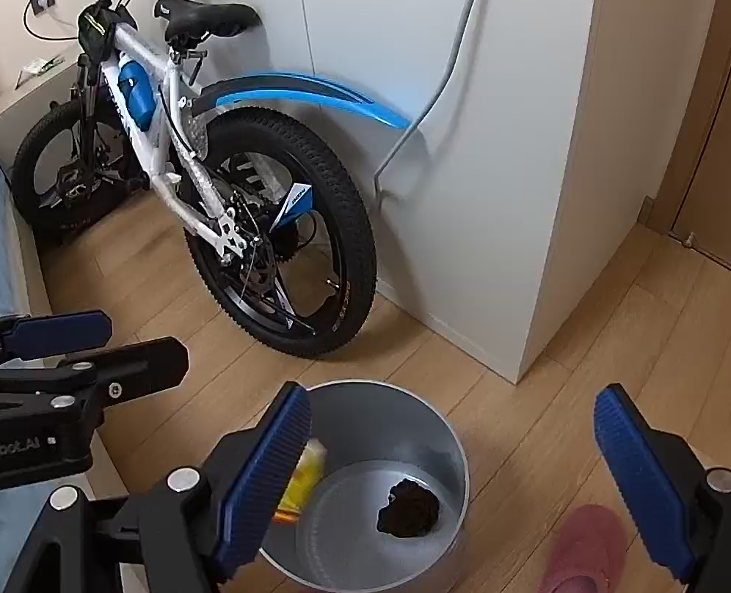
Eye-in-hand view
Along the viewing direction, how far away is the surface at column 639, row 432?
8.4 centimeters from the camera.
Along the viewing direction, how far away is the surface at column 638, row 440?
8.2 centimeters from the camera.
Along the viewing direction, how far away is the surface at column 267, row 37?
61.4 centimeters from the camera.
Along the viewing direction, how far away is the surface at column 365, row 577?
55.1 centimeters from the camera.
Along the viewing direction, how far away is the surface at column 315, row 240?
87.0 centimeters from the camera.
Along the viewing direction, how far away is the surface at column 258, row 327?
82.6 centimeters from the camera.
